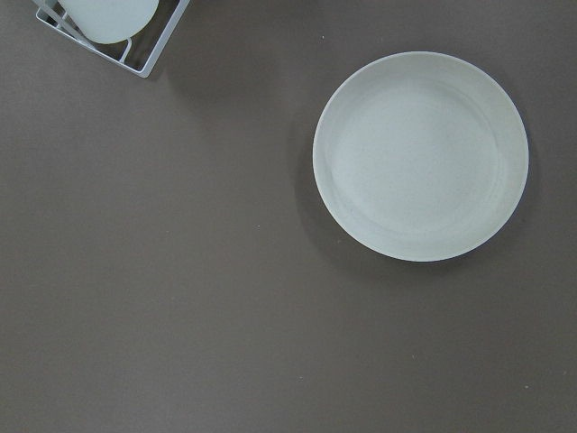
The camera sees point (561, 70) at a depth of 16.3 in.
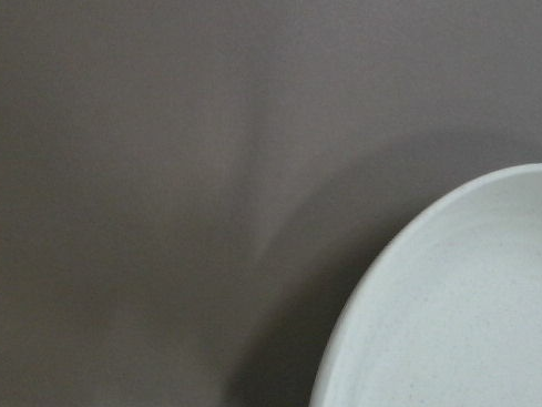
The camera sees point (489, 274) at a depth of 7.8 in.
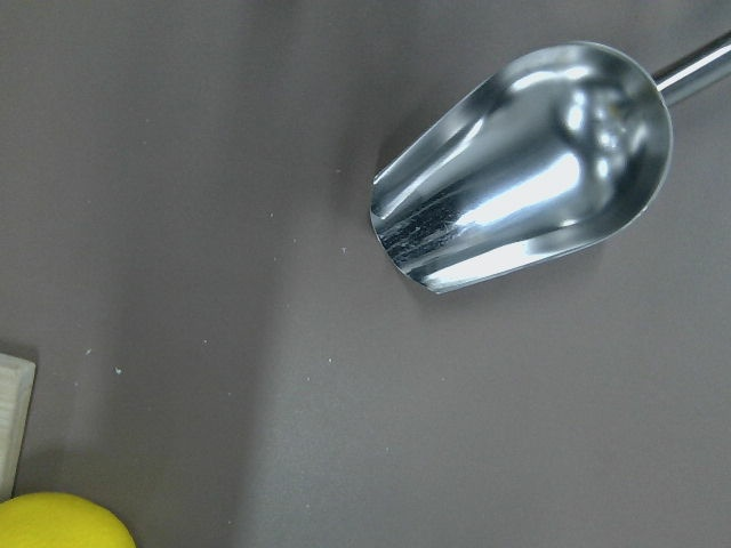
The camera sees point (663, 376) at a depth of 11.9 in.
